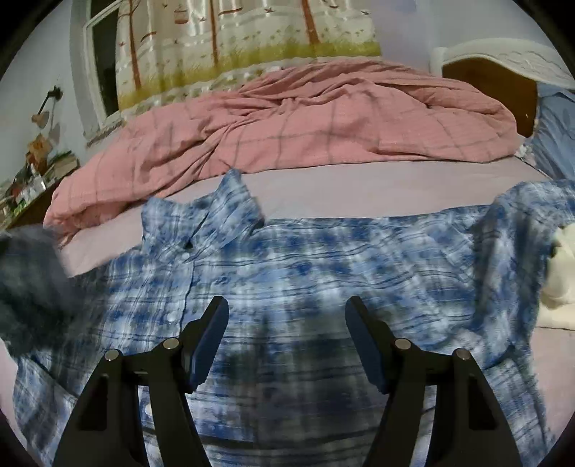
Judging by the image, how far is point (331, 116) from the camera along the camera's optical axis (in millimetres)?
411

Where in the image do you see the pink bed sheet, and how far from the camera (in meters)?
(359,190), 0.338 meters

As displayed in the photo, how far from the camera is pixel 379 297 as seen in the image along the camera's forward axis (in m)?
0.177

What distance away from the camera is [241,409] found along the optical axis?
0.395 ft

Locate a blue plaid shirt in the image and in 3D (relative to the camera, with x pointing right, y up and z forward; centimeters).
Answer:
(323, 258), at (3.9, -1.7, 23.4)

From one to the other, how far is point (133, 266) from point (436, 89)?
88.5 cm

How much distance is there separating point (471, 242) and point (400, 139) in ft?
1.012

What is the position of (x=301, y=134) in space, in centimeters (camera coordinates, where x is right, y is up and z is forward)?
(3.0, 22.6, 42.8)

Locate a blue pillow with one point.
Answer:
(554,132)

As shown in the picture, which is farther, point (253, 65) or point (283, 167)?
point (253, 65)

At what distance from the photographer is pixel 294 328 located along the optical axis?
17.3 centimetres

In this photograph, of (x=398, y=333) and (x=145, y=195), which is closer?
(x=398, y=333)

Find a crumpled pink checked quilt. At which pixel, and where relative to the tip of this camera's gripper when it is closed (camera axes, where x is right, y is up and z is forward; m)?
[288, 118], offset (0.001, 0.323, 0.325)

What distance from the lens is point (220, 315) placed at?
102 mm

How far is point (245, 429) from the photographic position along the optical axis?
0.108 meters

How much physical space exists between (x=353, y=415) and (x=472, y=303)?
0.137 m

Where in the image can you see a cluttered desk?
(32, 180)

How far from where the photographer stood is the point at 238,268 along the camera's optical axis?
245mm

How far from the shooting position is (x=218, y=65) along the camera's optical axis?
2.501 ft

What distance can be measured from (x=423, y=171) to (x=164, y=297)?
0.481 metres

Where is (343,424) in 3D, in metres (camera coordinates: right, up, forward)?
(0.036, -0.116, 0.102)

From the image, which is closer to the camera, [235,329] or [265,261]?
[235,329]
